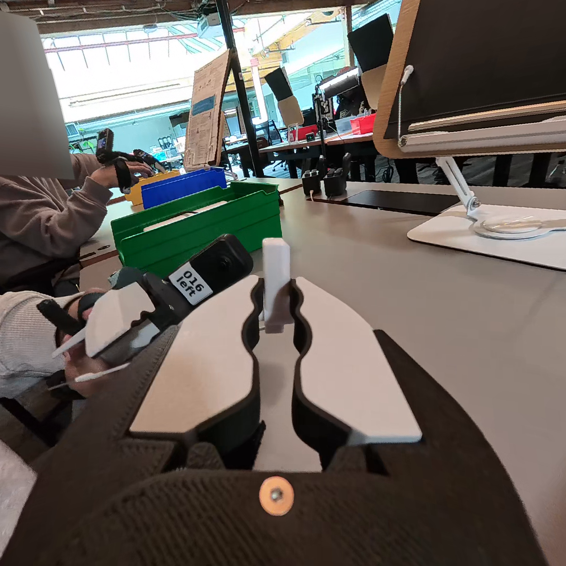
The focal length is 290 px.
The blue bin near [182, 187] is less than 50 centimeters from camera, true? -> No.
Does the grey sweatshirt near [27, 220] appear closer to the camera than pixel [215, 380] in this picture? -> No.
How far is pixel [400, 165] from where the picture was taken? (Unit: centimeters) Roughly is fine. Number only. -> 228
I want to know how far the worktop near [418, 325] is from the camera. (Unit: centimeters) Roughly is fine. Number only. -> 28
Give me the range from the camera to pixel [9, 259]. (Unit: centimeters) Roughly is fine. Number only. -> 84
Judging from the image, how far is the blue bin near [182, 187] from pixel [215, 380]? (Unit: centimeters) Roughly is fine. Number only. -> 94
